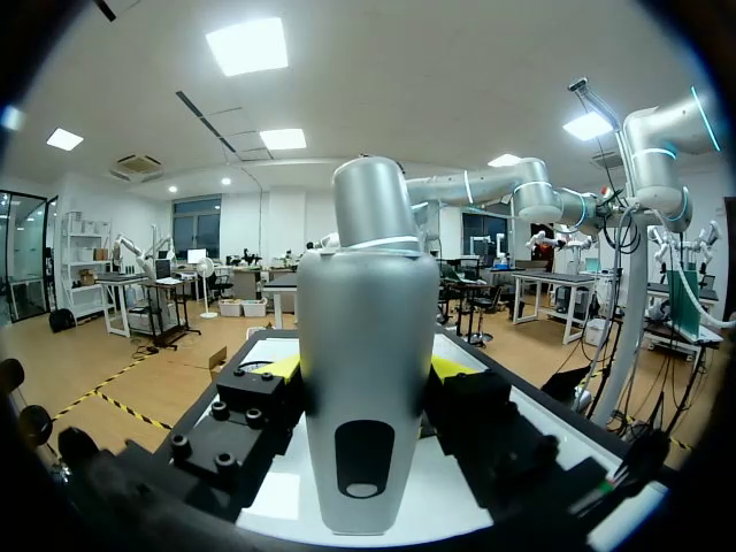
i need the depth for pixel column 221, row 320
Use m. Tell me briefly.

About 3.25 m from the camera.

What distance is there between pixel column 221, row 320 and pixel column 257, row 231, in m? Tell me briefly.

Roughly 2.41 m in a straight line.

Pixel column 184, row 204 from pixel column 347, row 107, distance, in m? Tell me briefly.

Roughly 5.12 m in a straight line.

